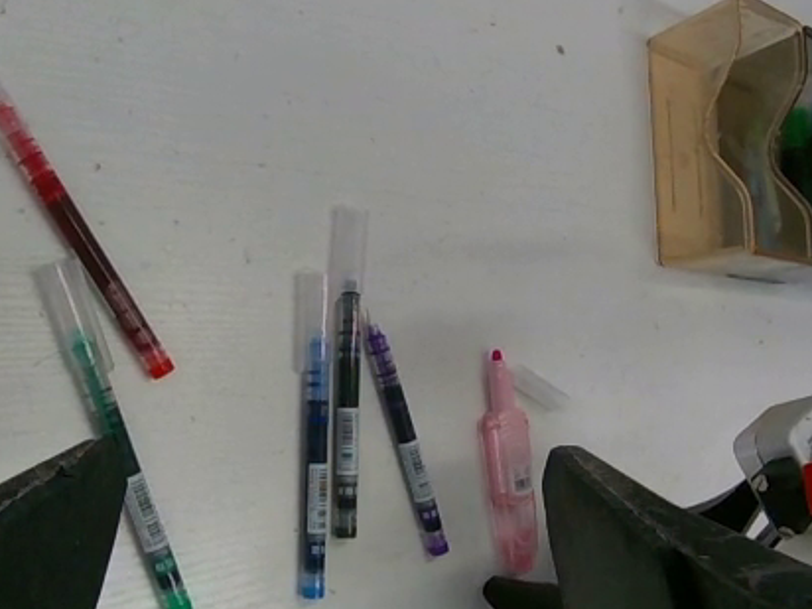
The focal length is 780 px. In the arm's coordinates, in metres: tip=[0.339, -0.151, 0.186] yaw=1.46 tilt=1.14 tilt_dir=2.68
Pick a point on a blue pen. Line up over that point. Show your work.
Blue pen: pixel (308, 286)
Where the gripper would land: (74, 469)
Gap right in the picture: about 0.097 m
Gap up in the picture: about 0.081 m
Picture right, in the arm's axes = (cos(yaw), sin(yaw)) = (cos(1.46), sin(1.46)) = (0.111, 0.994)
Picture up, in the arm's axes = (-sin(yaw), cos(yaw)) = (-0.994, 0.111)
Move = gap right * picture right + gap up * picture up = 0.097 * (0.111, 0.994) + 0.081 * (-0.994, 0.111) = (-0.070, 0.105) m
Target = tip + move = (0.339, -0.151) + (-0.070, 0.105) = (0.269, -0.046) m
Distance to move = sqrt((-0.070)^2 + 0.105^2) = 0.126 m
Lined up already (within 0.02 m)? 0.126 >= 0.02, so no
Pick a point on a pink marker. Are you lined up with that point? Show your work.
Pink marker: pixel (505, 426)
Where the gripper would land: (74, 469)
Gap right in the picture: about 0.218 m
Gap up in the picture: about 0.024 m
Picture right, in the arm's axes = (cos(yaw), sin(yaw)) = (cos(1.46), sin(1.46)) = (0.111, 0.994)
Picture up, in the arm's axes = (-sin(yaw), cos(yaw)) = (-0.994, 0.111)
Move = gap right * picture right + gap up * picture up = 0.218 * (0.111, 0.994) + 0.024 * (-0.994, 0.111) = (0.000, 0.219) m
Target = tip + move = (0.339, -0.151) + (0.000, 0.219) = (0.339, 0.068) m
Distance to move = sqrt(0.000^2 + 0.219^2) = 0.219 m
Lined up (within 0.02 m)? 0.219 >= 0.02, so no
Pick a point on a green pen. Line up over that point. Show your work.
Green pen: pixel (64, 286)
Where the gripper would land: (74, 469)
Gap right in the picture: about -0.008 m
Gap up in the picture: about 0.065 m
Picture right, in the arm's axes = (cos(yaw), sin(yaw)) = (cos(1.46), sin(1.46)) = (0.111, 0.994)
Picture up, in the arm's axes = (-sin(yaw), cos(yaw)) = (-0.994, 0.111)
Move = gap right * picture right + gap up * picture up = -0.008 * (0.111, 0.994) + 0.065 * (-0.994, 0.111) = (-0.065, -0.001) m
Target = tip + move = (0.339, -0.151) + (-0.065, -0.001) = (0.274, -0.152) m
Distance to move = sqrt((-0.065)^2 + (-0.001)^2) = 0.065 m
Lined up already (within 0.02 m)? 0.065 >= 0.02, so no
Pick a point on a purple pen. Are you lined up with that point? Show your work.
Purple pen: pixel (375, 338)
Where the gripper would land: (74, 469)
Gap right in the picture: about 0.131 m
Gap up in the picture: about 0.062 m
Picture right, in the arm's axes = (cos(yaw), sin(yaw)) = (cos(1.46), sin(1.46)) = (0.111, 0.994)
Picture up, in the arm's axes = (-sin(yaw), cos(yaw)) = (-0.994, 0.111)
Move = gap right * picture right + gap up * picture up = 0.131 * (0.111, 0.994) + 0.062 * (-0.994, 0.111) = (-0.047, 0.137) m
Target = tip + move = (0.339, -0.151) + (-0.047, 0.137) = (0.292, -0.014) m
Distance to move = sqrt((-0.047)^2 + 0.137^2) = 0.145 m
Lined up (within 0.02 m)? 0.145 >= 0.02, so no
